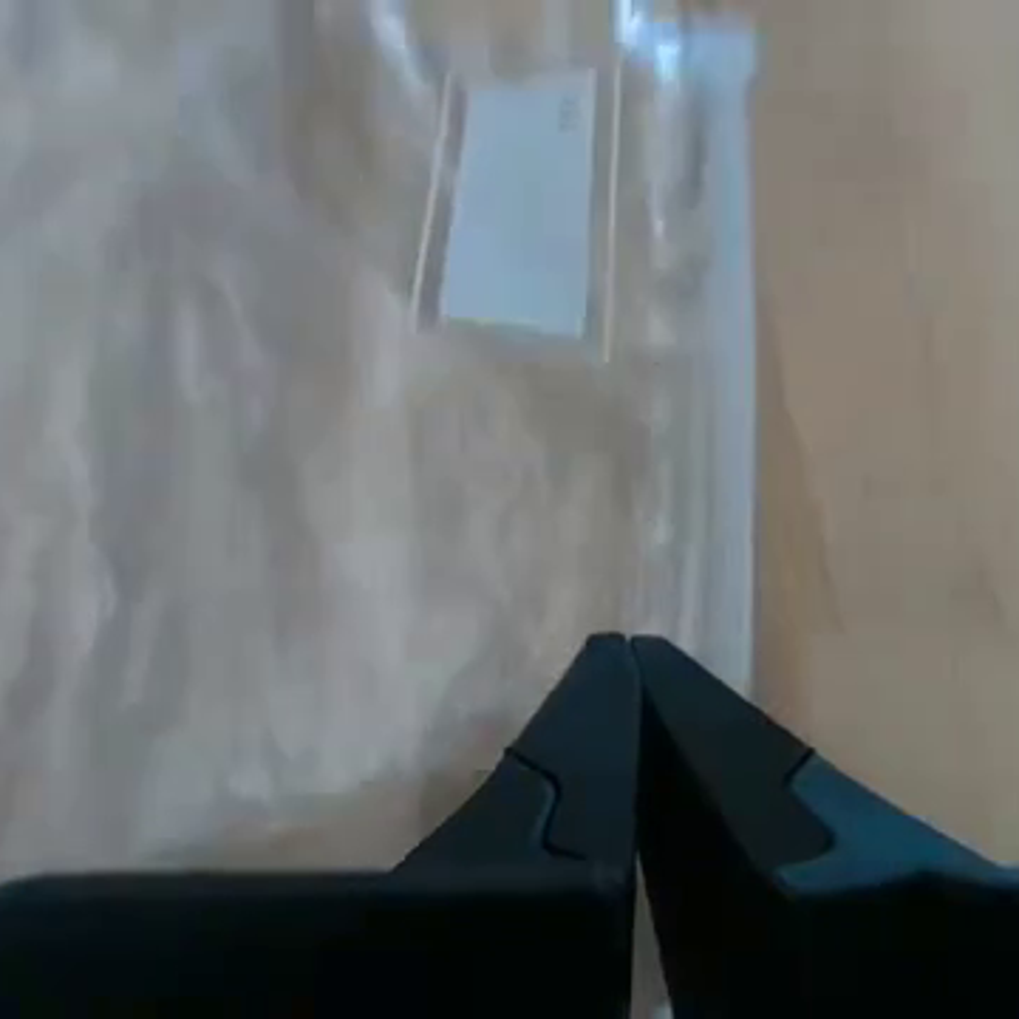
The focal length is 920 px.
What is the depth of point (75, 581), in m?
0.117
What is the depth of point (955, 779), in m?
0.108
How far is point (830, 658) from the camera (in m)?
0.113
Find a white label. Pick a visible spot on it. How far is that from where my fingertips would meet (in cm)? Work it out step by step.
Where the fingertips would meet: at (633, 679), depth ≈ 11.0 cm
White label: at (519, 244), depth ≈ 13.2 cm
Forward = object depth - fingertip depth = 13.2 - 11.0 = 2.2 cm
Right of the fingertips ≈ -1.4 cm
Down from the fingertips ≈ -5.8 cm
Straight-line distance = √(forward² + right² + down²) = √(2.2² + (-1.4)² + (-5.8)²) = 6.4 cm
